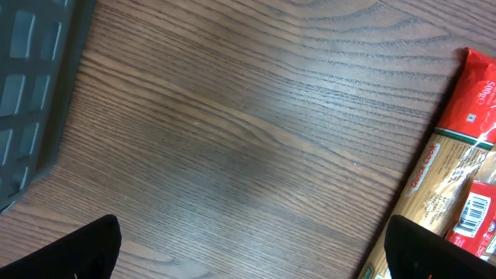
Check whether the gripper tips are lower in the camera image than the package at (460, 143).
Yes.
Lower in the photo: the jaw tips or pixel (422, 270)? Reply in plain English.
Pixel (422, 270) is lower in the photo.
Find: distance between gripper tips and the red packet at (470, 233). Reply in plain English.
Something like 7.7 in.
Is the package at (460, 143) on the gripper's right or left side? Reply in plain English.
Right!
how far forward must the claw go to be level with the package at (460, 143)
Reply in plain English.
4.1 in forward.
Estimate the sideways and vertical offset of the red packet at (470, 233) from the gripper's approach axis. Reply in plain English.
Shift 6.6 in right and 2.9 in down.
